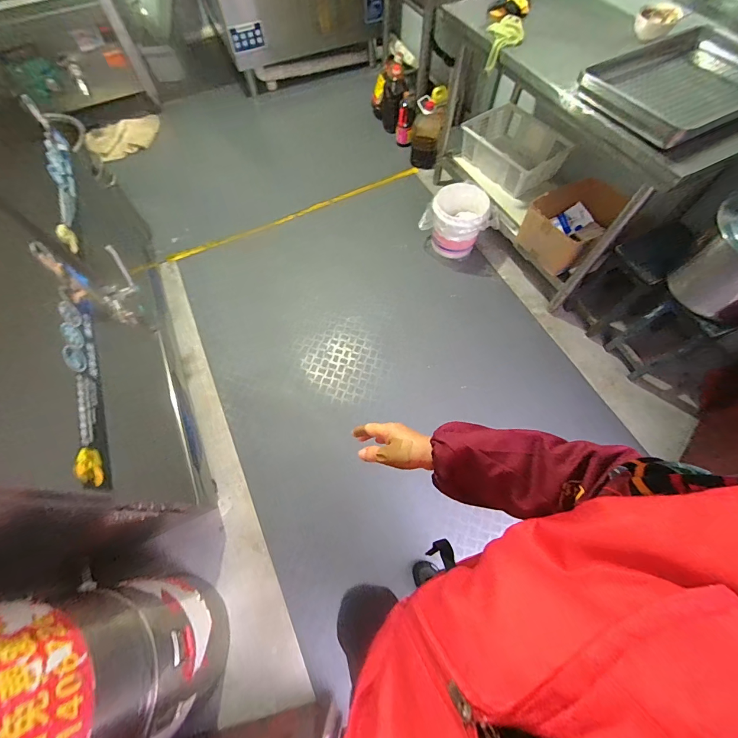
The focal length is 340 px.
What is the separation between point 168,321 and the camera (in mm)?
1611

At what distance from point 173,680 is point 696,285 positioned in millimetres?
2047

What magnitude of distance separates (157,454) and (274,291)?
0.936 meters

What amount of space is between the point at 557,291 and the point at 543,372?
373 mm

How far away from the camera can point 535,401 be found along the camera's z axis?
1548mm

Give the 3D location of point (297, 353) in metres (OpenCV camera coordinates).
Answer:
(-0.327, -0.069, 1.558)

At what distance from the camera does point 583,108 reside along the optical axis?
107.4 centimetres

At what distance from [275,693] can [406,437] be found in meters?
1.138

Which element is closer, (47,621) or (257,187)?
(47,621)

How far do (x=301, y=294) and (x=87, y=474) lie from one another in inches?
48.11

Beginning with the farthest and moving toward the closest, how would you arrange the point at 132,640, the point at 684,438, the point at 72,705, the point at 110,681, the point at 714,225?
the point at 684,438 → the point at 714,225 → the point at 132,640 → the point at 110,681 → the point at 72,705

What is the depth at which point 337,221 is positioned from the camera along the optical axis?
6.362ft

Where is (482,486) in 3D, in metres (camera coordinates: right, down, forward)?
(0.138, 0.143, 0.414)

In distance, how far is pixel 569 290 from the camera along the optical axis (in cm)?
152.2

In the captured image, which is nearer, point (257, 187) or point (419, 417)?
point (419, 417)

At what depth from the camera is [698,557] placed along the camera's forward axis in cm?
17.8

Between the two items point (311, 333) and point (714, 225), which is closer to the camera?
point (714, 225)

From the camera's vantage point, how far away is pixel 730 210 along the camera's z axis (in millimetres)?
1028

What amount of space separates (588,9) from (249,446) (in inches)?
87.70

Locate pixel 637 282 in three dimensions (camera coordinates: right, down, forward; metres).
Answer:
(1.006, -0.325, 1.272)

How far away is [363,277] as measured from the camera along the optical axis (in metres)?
1.738

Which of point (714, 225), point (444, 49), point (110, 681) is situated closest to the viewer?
point (110, 681)

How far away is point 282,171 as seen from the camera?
236.4cm
